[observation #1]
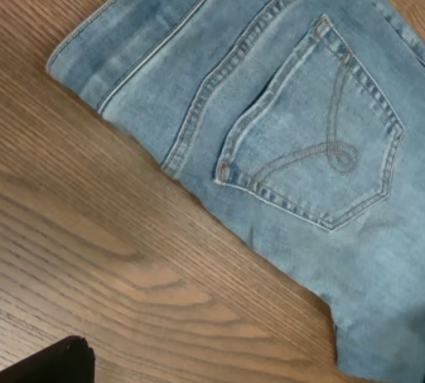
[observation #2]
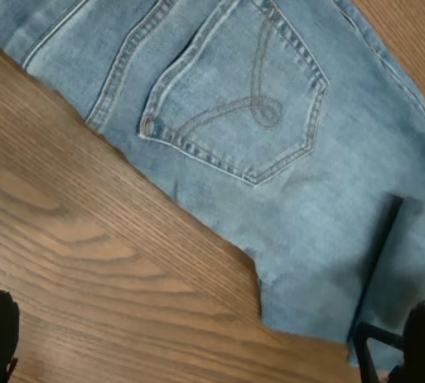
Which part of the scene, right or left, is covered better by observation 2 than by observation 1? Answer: right
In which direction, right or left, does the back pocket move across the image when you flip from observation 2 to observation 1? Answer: right
